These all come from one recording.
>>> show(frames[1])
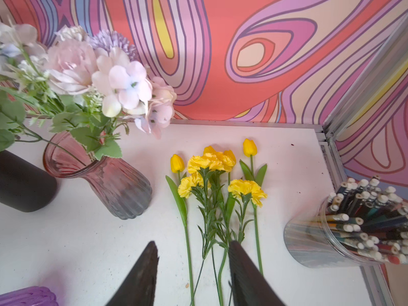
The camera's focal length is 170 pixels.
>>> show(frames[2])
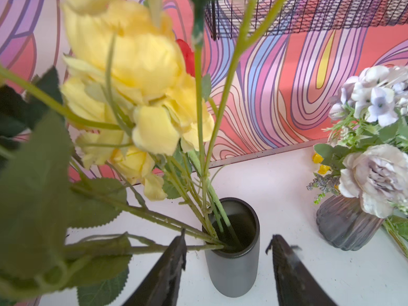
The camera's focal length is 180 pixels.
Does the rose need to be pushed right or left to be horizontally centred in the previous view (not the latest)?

Right

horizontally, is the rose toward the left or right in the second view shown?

Right

